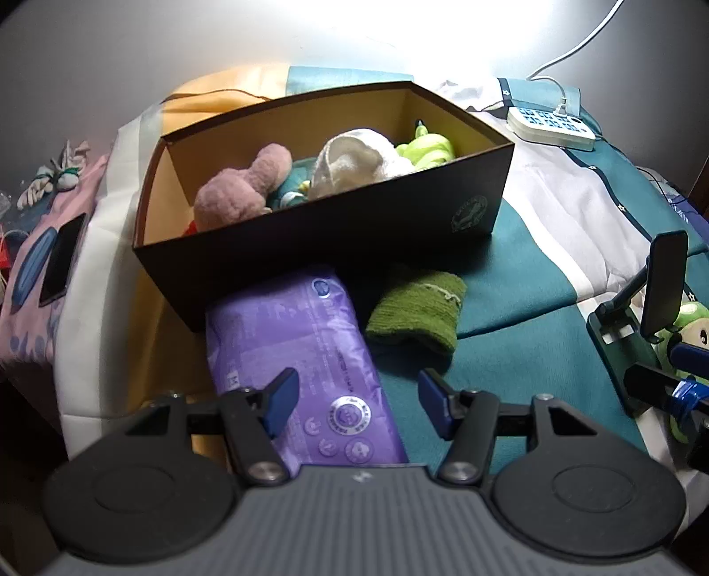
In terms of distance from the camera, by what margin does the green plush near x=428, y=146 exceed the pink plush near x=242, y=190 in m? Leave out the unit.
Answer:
0.063
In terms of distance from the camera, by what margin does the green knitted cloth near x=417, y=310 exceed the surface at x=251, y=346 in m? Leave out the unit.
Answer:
0.054
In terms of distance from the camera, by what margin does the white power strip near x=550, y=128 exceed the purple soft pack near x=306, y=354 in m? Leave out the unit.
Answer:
0.266
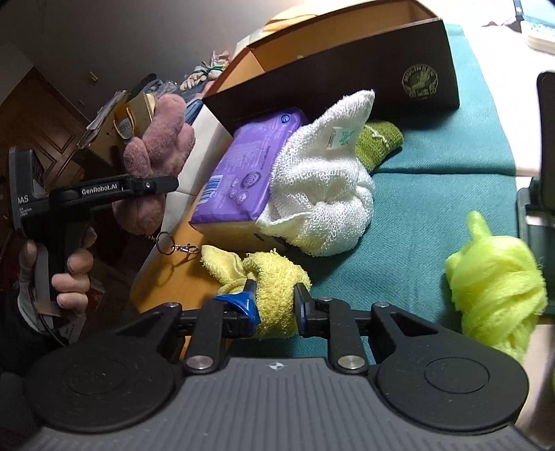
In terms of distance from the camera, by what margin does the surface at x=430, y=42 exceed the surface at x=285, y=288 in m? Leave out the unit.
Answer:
0.047
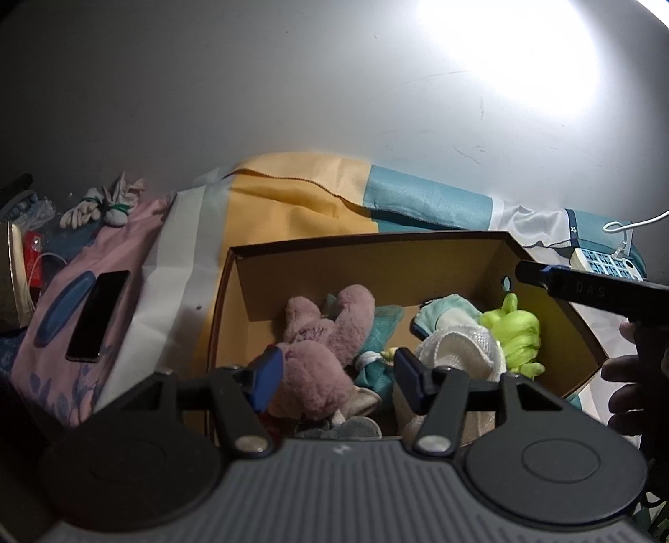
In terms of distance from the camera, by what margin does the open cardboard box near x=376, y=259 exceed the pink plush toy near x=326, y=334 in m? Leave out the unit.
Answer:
0.063
